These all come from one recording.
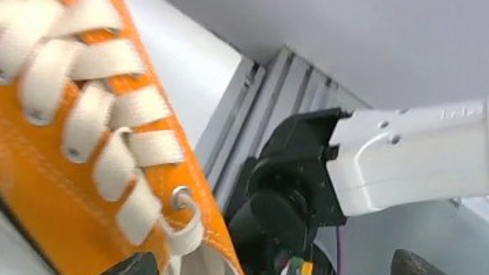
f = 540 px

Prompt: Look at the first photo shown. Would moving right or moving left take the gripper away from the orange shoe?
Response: right

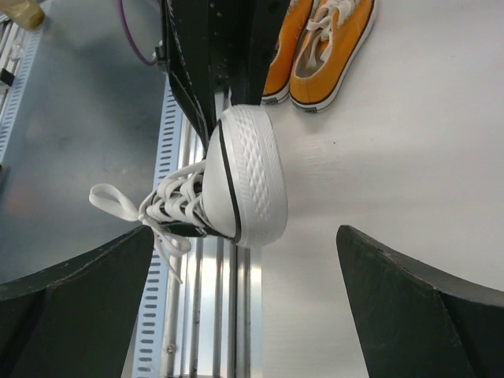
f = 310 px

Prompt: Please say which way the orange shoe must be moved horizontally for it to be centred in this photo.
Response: left

